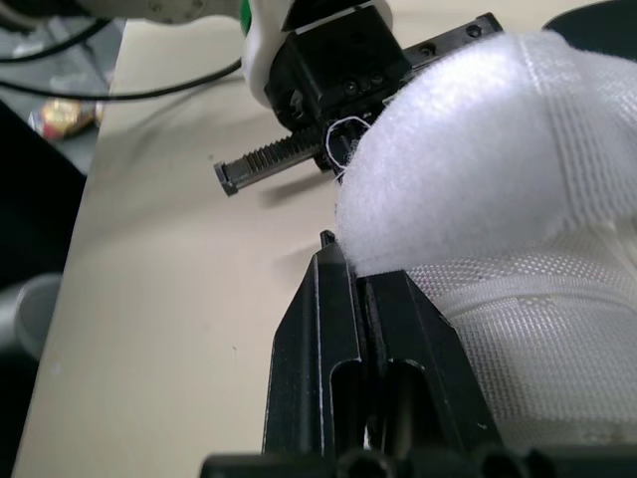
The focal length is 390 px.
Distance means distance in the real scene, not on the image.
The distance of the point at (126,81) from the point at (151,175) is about 105 mm.
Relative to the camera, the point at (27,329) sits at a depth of 284 mm.
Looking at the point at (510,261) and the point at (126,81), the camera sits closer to the point at (510,261).
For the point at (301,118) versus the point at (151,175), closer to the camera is the point at (301,118).
